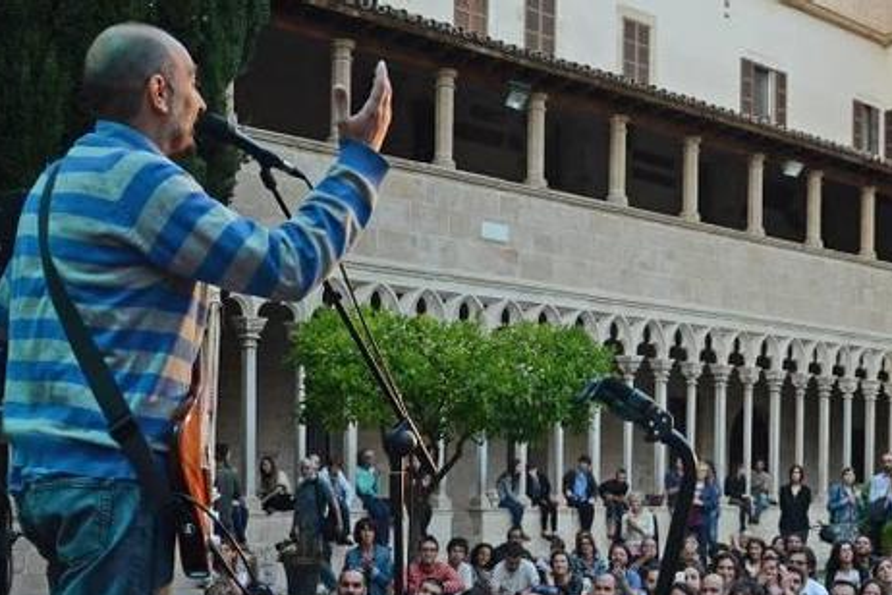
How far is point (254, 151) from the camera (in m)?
3.459
